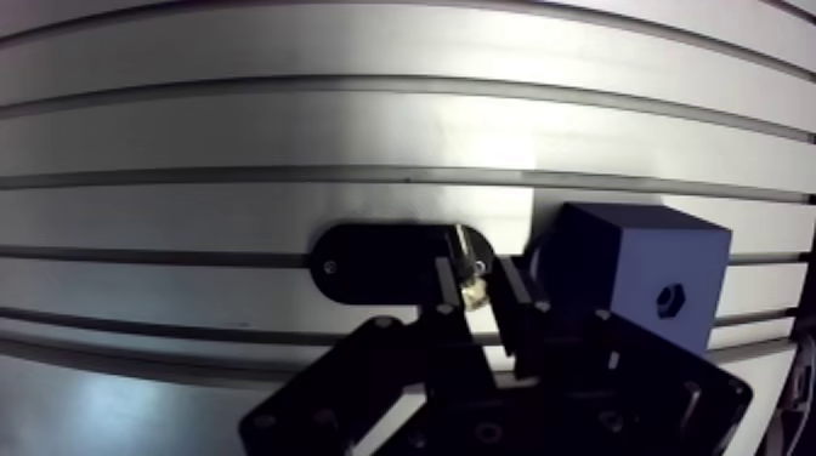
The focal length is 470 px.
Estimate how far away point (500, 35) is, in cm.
23.9
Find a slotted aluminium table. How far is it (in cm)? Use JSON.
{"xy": [243, 132], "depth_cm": 24.7}
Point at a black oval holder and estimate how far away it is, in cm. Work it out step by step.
Position in the image: (377, 260)
Edge pixels: (383, 223), (383, 305)
Apparent size = 305 − 223 = 82 px
Physical size ≈ 4.5 cm
Depth = focal length × physical size / apparent size = 470 × 4.5 / 82 = 25.8 cm
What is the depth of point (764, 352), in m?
0.289
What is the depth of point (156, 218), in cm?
25.6
